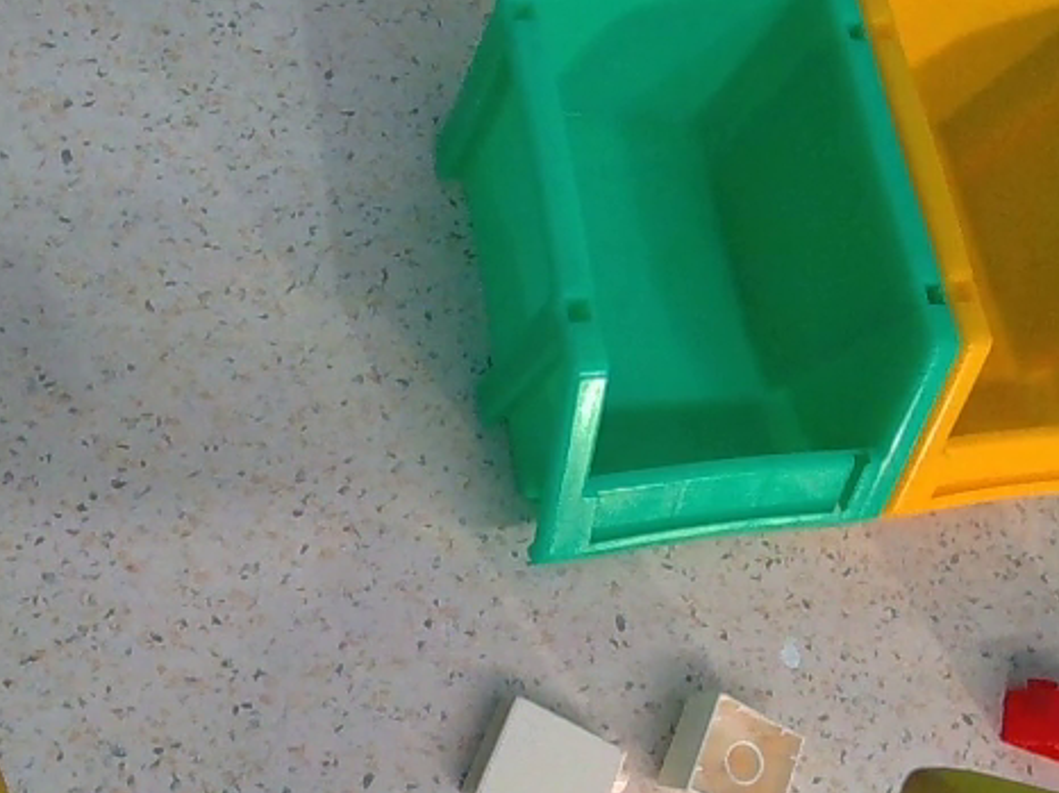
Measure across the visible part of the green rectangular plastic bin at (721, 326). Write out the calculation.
Physical size ~ 13.1 cm
Edge pixels: (481, 267), (911, 190)
Size in pixels = sqrt((911 - 481)**2 + (267 - 190)**2) = 437 px
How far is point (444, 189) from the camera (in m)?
0.313
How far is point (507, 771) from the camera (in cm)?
25.2
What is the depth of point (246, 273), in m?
0.287
